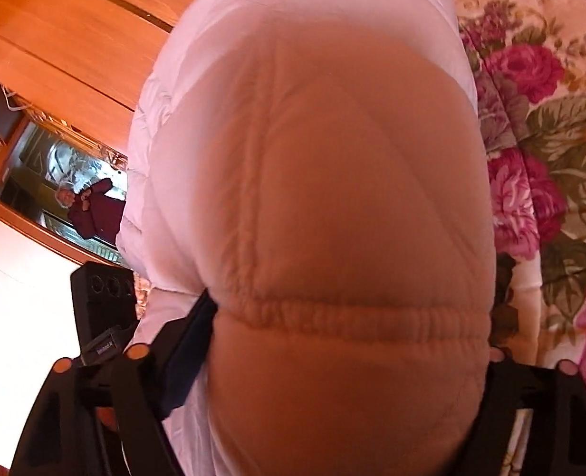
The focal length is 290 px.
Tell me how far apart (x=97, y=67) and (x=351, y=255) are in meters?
0.85

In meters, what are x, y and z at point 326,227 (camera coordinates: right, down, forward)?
(0.008, -0.002, 0.069)

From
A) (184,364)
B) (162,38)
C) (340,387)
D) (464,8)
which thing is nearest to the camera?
(340,387)

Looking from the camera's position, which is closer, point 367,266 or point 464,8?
point 367,266

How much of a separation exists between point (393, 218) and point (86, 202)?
2968 millimetres

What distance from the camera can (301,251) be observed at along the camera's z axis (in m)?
0.07

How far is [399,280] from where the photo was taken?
0.215 ft

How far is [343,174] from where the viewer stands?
6.9 cm

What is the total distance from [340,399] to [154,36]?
654mm

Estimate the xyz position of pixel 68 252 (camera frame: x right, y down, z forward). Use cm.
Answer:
(-188.6, 15.4, 191.7)

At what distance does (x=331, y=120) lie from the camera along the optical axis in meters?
0.07

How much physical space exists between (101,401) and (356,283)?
0.286 ft

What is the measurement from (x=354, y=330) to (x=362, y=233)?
0.02m

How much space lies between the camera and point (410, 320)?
0.211 feet

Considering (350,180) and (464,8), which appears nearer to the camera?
(350,180)

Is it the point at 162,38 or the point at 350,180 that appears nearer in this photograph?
the point at 350,180

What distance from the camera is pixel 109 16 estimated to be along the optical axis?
38.6cm

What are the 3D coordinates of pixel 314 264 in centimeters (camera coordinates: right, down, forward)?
(0.5, 0.6, 7.0)

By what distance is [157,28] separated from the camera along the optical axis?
41.8 centimetres

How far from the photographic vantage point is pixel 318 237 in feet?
0.23

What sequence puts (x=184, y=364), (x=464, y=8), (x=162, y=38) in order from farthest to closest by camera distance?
(x=162, y=38) → (x=464, y=8) → (x=184, y=364)

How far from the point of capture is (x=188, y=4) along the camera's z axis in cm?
36.1

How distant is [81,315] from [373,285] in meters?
0.27
